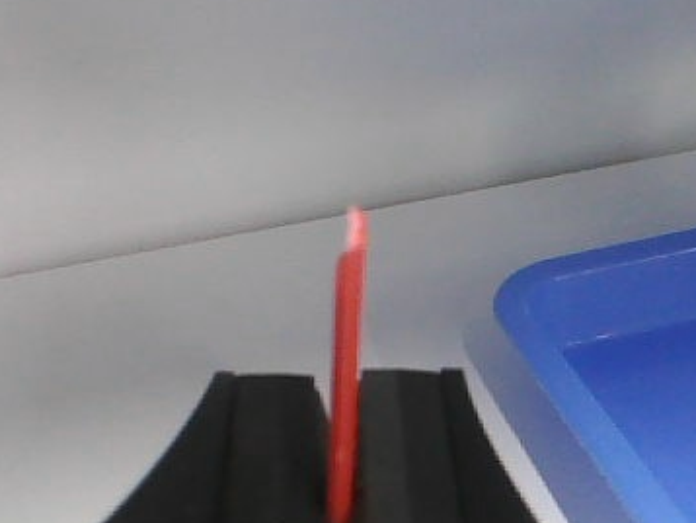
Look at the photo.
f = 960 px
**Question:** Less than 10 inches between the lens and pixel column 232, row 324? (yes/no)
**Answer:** no

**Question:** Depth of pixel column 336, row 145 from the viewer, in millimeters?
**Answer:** Depth: 521 millimeters.

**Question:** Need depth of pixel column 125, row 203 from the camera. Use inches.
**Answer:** 20 inches or so.

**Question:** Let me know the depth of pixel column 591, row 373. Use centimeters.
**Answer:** Approximately 38 centimeters.

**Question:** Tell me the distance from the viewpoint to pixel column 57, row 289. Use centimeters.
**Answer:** Looks like 49 centimeters.

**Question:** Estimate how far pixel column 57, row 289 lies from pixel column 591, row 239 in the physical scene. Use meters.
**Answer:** Somewhere around 0.27 meters.

